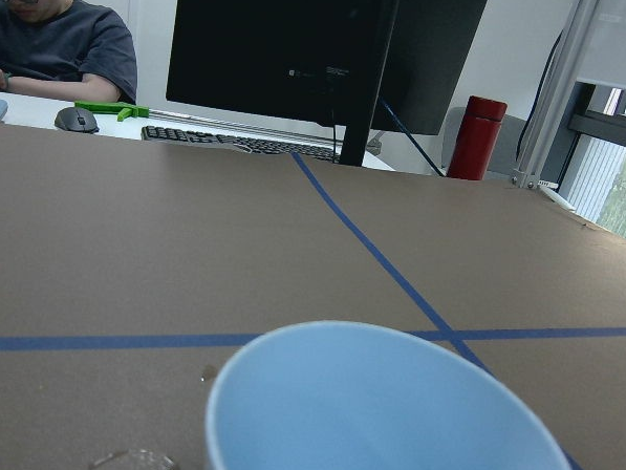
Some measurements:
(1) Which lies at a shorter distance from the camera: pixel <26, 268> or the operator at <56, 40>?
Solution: Pixel <26, 268>.
